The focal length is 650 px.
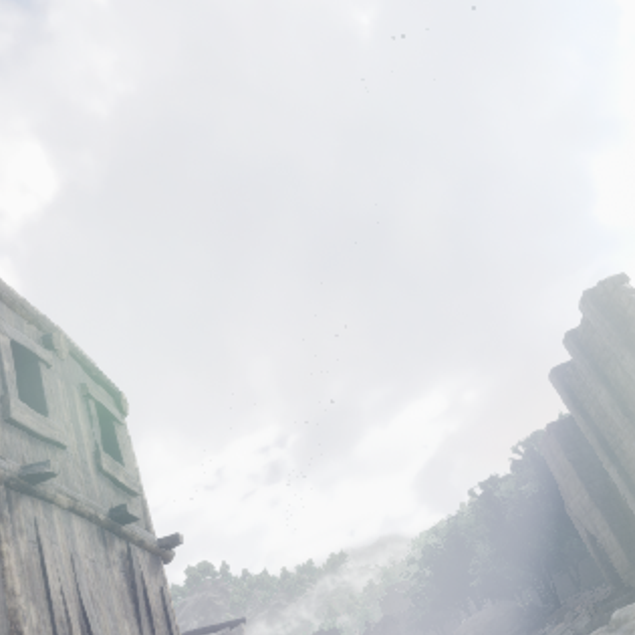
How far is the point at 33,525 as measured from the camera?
6937 millimetres

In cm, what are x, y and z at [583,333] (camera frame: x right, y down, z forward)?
(1339, 66, 3163)

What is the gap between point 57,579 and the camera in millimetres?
6873

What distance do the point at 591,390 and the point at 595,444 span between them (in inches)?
141

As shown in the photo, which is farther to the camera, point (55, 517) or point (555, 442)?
point (555, 442)

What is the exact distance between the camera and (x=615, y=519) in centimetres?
3850

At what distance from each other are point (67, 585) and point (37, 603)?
648 millimetres

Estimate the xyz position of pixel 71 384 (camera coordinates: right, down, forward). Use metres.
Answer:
(-3.52, 0.89, 9.76)

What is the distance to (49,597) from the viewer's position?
663 cm

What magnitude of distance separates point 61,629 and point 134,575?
2424 millimetres

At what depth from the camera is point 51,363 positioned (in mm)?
9075

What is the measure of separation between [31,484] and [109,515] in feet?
6.54

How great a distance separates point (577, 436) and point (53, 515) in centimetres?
3919

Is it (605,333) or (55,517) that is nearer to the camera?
(55,517)

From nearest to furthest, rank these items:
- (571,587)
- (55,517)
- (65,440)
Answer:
(55,517) < (65,440) < (571,587)

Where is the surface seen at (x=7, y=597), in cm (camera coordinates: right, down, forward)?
(-262, 235, 599)

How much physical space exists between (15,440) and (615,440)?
106ft

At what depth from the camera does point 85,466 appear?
9.06 m

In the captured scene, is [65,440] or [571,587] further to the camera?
[571,587]

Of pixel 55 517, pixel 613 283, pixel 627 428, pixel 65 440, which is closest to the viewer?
pixel 55 517

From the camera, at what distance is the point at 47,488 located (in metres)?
7.35

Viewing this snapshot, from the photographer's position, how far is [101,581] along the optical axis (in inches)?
317

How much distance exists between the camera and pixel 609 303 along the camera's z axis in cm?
2782
